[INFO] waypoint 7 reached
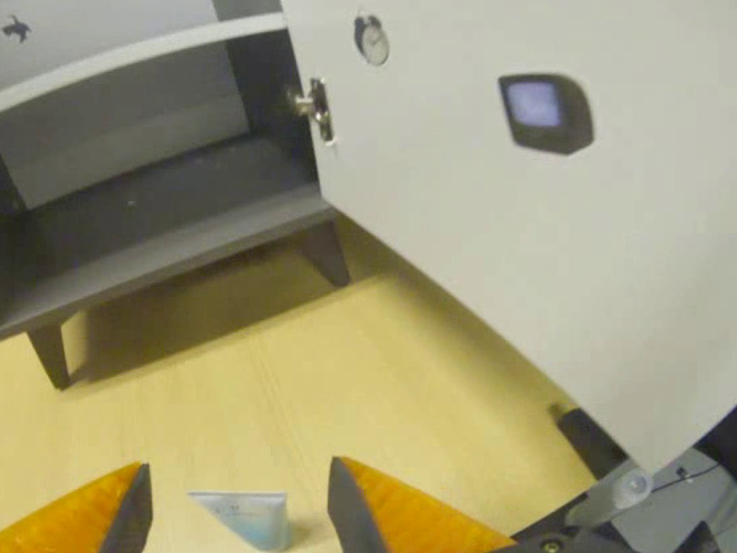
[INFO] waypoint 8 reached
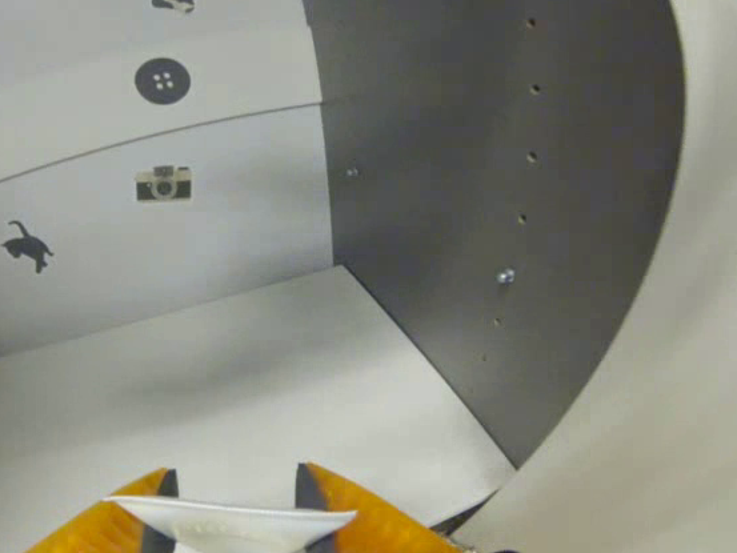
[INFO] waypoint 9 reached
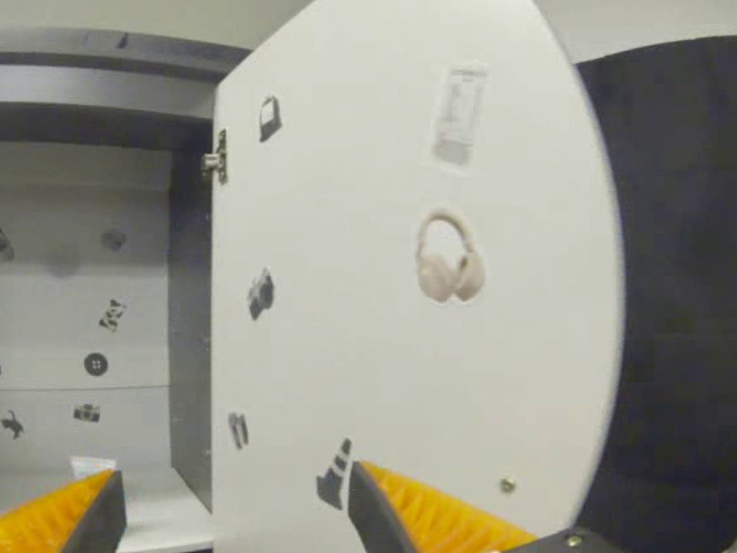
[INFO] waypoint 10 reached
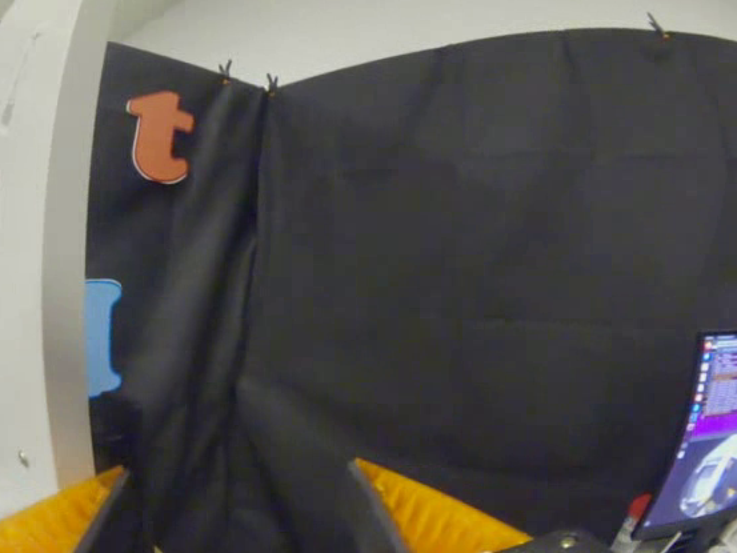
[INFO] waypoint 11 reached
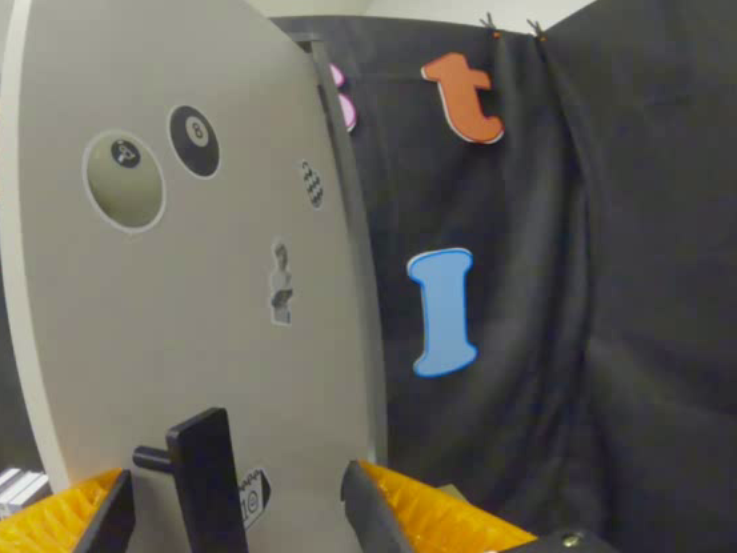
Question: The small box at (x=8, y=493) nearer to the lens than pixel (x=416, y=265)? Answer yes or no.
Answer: Yes

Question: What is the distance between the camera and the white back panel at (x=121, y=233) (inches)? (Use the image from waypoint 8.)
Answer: 11.4 inches

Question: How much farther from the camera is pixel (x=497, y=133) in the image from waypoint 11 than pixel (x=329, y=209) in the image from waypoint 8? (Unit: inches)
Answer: 24.7 inches

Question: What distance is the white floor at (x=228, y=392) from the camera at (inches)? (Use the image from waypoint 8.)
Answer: 10.1 inches

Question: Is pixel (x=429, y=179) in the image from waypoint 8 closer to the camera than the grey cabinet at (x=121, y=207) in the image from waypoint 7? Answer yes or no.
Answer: Yes

